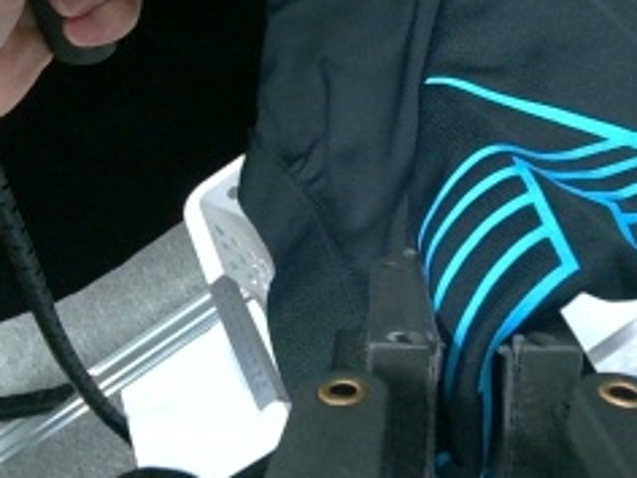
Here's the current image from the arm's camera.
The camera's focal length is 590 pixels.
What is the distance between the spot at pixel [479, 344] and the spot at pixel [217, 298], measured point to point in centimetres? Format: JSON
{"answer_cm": 22.2}
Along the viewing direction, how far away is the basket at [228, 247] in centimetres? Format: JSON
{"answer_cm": 32.9}
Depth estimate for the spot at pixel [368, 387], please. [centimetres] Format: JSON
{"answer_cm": 7.1}
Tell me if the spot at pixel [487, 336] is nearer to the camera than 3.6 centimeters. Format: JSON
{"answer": false}
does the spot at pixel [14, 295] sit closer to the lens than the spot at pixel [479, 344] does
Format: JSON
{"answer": false}
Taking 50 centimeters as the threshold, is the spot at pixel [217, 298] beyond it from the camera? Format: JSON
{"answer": false}
